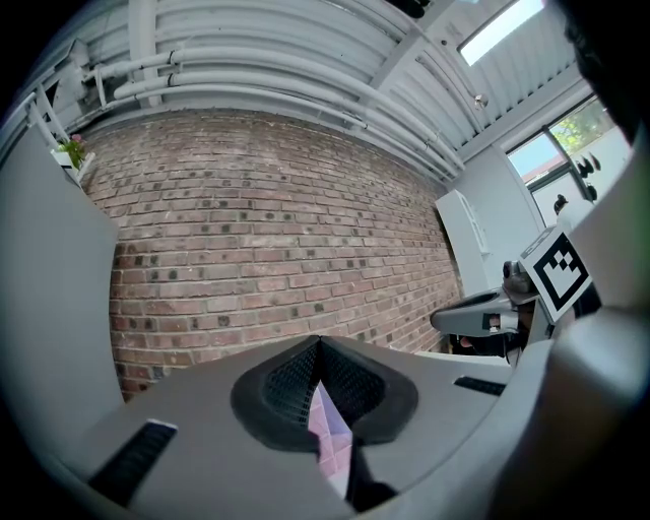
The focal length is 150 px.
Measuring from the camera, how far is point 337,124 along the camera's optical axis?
1151 mm

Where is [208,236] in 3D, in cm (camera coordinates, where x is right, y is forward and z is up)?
(-44.6, 51.1, 9.0)

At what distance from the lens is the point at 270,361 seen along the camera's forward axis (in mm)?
68

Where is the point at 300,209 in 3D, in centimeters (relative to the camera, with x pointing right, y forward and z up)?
(-11.4, 71.5, 24.0)

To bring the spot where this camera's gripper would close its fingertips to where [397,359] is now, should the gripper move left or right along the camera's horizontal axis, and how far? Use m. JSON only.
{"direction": "right", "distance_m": 0.031}

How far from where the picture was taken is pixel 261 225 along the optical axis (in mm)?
613

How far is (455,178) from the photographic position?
6.154 ft

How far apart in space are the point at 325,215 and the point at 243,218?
0.393 metres

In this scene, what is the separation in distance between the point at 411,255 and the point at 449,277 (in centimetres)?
61.7

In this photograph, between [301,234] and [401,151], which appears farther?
[401,151]

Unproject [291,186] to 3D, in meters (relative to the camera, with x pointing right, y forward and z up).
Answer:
(-0.163, 0.738, 0.376)

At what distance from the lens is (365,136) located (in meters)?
1.251

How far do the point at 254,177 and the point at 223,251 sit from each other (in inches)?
15.77

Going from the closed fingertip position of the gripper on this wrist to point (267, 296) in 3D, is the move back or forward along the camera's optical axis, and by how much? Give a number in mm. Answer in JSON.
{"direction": "forward", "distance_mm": 436}

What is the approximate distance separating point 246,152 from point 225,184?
254mm

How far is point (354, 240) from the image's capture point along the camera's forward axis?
80.2 cm

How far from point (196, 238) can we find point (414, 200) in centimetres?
164.5

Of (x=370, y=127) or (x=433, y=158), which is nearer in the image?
(x=370, y=127)

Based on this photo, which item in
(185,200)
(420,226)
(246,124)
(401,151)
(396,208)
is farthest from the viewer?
(401,151)

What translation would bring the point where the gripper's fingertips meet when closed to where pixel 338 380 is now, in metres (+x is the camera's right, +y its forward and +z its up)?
(0.001, -0.031, -0.021)

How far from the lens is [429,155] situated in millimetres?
1438

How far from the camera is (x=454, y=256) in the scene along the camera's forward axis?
1374mm

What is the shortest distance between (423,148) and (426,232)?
1.032 metres

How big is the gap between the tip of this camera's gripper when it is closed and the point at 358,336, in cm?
63.4

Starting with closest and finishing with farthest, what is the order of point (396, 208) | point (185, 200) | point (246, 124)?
1. point (185, 200)
2. point (246, 124)
3. point (396, 208)

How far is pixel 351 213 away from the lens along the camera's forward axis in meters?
0.853

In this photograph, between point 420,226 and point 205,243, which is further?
point 420,226
